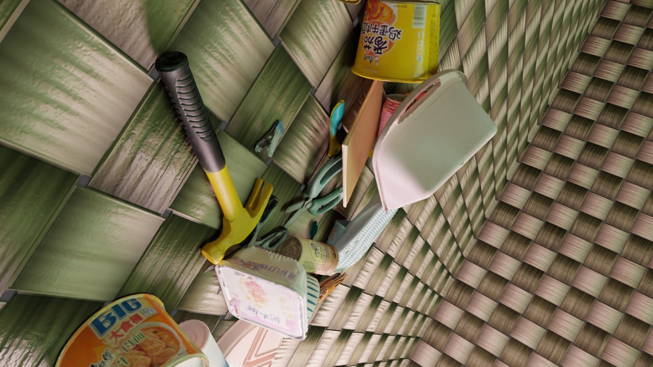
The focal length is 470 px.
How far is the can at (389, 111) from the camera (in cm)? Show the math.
Opposite edges: (408, 93), (377, 136)
Physical size ≈ 10.0 cm
Apparent size = √((408 − 377)² + (136 − 93)²) = 53 px
Distance from the camera = focal length × physical size ÷ apparent size = 470 × 10.0 ÷ 53 = 88.7 cm
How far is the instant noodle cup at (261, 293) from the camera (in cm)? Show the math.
Opposite edges: (216, 274), (307, 274)
Physical size ≈ 13.8 cm
Apparent size = 307 − 216 = 91 px
Distance from the camera = focal length × physical size ÷ apparent size = 470 × 13.8 ÷ 91 = 71.3 cm
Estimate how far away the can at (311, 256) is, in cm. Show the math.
Opposite edges: (277, 247), (338, 263)
Physical size ≈ 11.2 cm
Apparent size = √((338 − 277)² + (263 − 247)²) = 63 px
Distance from the camera = focal length × physical size ÷ apparent size = 470 × 11.2 ÷ 63 = 83.6 cm
